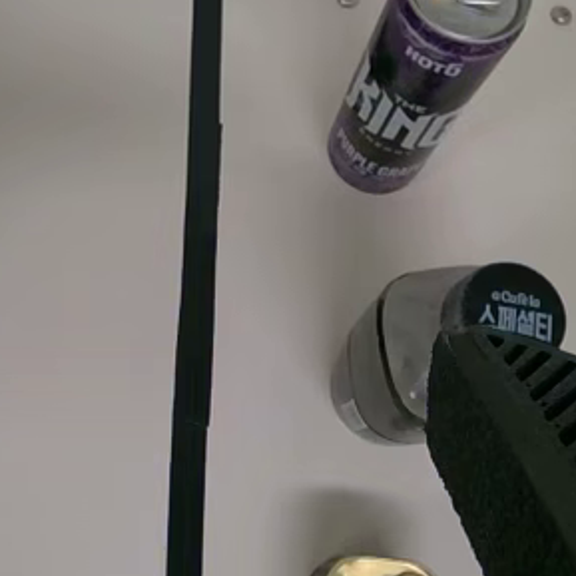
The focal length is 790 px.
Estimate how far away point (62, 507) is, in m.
0.40
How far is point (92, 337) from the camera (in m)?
0.43
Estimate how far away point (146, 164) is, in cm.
45.6
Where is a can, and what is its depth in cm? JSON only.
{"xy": [459, 2], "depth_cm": 32.2}
